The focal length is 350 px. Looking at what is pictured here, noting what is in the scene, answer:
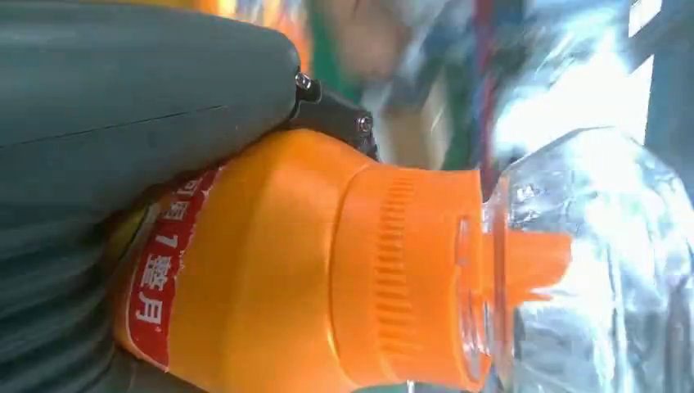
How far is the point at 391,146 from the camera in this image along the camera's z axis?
95.5cm

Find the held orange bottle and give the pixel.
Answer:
(327, 262)

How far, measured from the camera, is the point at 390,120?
3.006 ft

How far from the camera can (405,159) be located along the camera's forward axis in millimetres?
961
